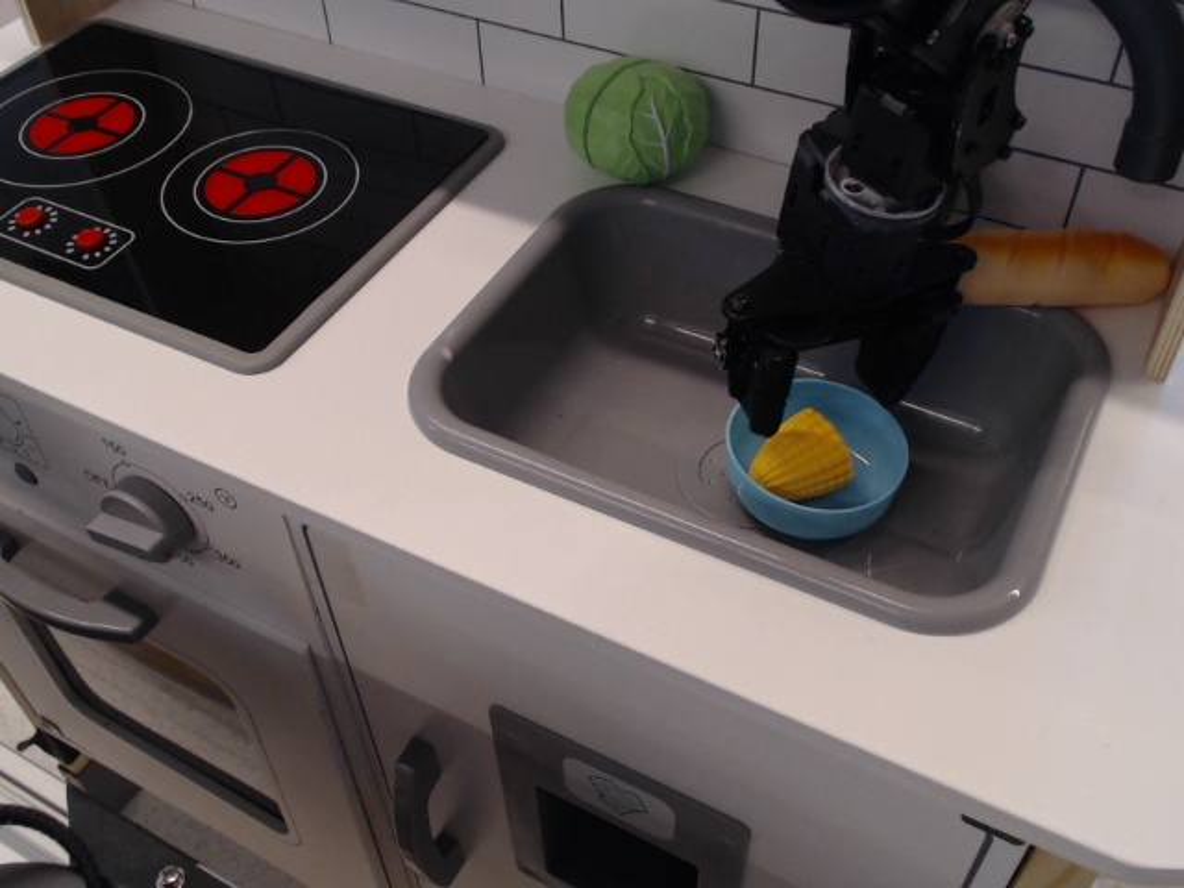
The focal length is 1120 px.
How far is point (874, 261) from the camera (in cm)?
38.0
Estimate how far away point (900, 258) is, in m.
0.384
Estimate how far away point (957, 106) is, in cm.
32.3
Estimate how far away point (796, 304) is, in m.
0.392
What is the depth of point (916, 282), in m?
0.403
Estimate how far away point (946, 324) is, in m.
0.419
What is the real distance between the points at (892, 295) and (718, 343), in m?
0.063
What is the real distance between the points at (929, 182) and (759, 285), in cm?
6.8
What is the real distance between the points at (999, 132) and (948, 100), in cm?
2.5
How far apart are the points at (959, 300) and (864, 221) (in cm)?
8.7
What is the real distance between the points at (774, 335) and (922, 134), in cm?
9.1
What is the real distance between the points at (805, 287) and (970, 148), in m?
0.076
